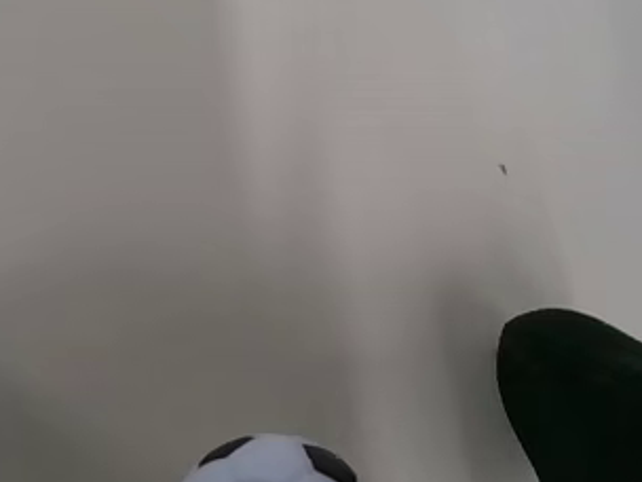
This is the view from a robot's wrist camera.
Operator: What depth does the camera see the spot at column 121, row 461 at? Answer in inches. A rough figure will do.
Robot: About 4 inches
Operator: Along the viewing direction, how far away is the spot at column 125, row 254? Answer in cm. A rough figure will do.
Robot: About 10 centimeters
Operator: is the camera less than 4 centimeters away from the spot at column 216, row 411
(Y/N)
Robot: N
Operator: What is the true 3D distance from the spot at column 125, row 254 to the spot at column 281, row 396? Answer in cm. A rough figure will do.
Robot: About 3 centimeters
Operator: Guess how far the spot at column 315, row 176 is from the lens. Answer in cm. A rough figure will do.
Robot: About 11 centimeters
